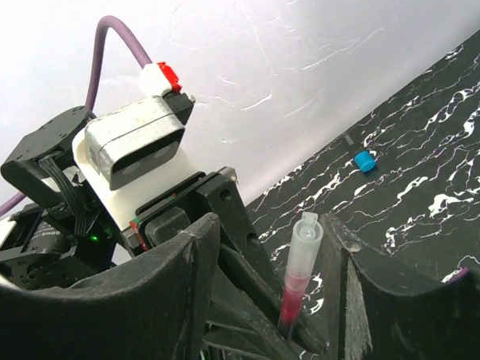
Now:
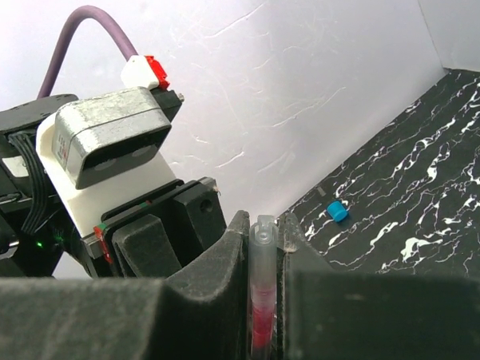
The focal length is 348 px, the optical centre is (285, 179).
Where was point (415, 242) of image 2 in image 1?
[444, 198]
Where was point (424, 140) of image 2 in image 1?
[463, 92]
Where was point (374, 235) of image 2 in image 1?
[401, 189]
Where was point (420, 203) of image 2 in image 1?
[453, 159]
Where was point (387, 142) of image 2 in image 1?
[422, 91]
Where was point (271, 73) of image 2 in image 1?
[304, 10]
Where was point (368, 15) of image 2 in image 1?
out of view
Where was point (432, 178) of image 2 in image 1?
[468, 133]
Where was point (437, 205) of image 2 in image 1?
[471, 162]
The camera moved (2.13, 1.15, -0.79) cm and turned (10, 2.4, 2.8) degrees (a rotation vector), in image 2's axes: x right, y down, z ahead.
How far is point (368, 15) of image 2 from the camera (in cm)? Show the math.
In image 1: out of view, so can't triangulate
Estimated depth ≈ 64.0 cm
